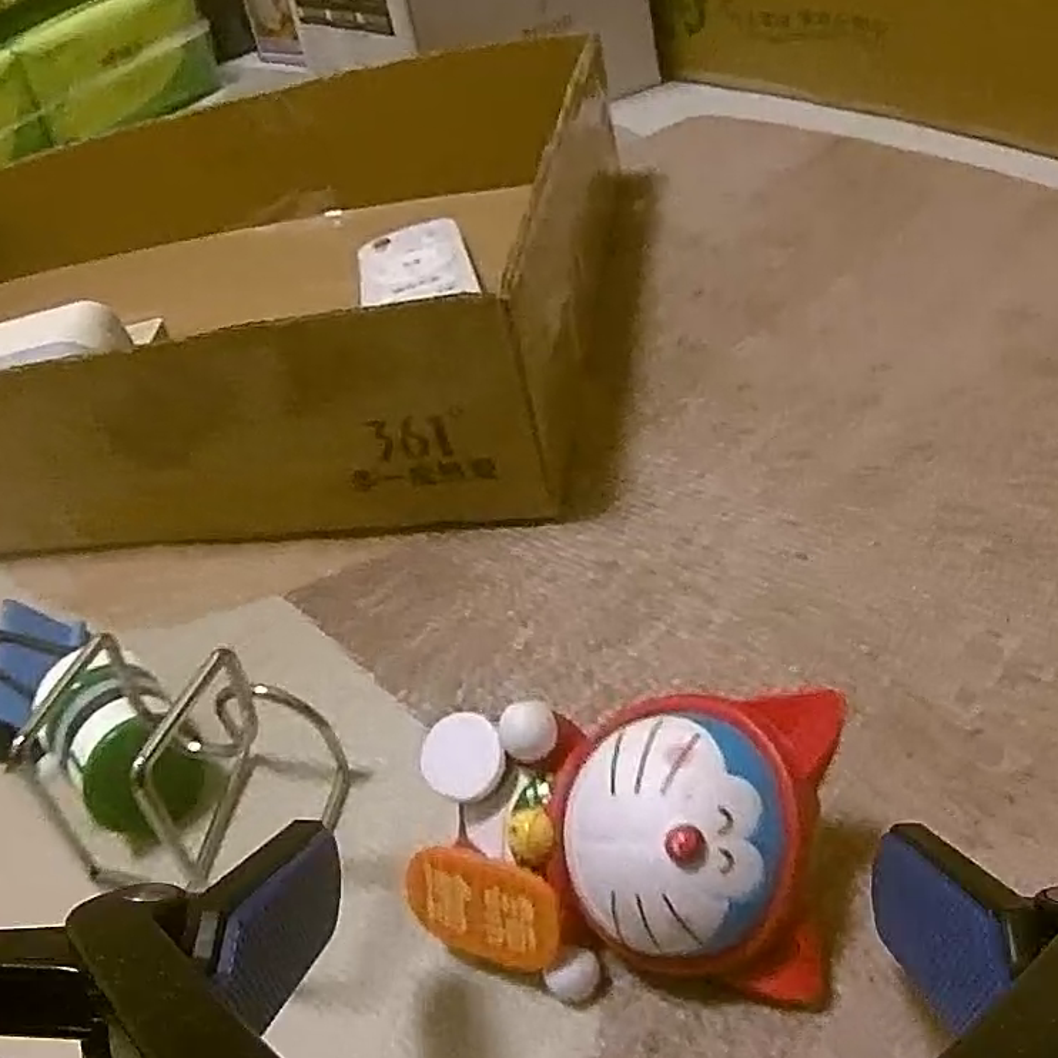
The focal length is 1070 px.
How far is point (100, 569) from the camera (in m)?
0.284
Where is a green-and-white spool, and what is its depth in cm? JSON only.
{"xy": [96, 727], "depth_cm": 20.4}
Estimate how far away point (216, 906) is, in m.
0.099
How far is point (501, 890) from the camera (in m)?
0.174
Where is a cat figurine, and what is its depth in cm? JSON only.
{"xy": [690, 804], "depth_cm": 15.7}
